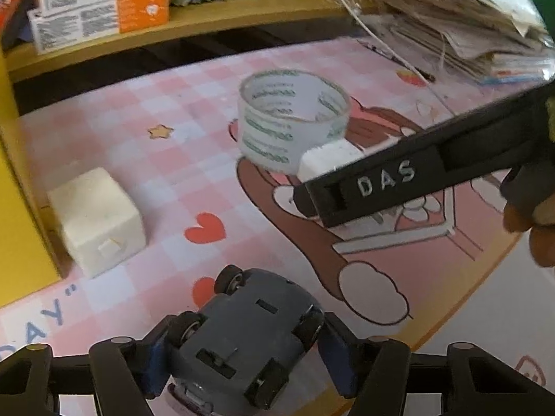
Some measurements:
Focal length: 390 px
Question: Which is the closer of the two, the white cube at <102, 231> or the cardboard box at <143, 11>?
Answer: the white cube

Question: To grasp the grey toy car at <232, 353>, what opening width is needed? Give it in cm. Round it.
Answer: roughly 4 cm

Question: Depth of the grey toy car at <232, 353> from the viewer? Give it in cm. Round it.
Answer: roughly 12 cm

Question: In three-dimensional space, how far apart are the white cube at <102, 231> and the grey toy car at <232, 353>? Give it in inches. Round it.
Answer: roughly 4 in

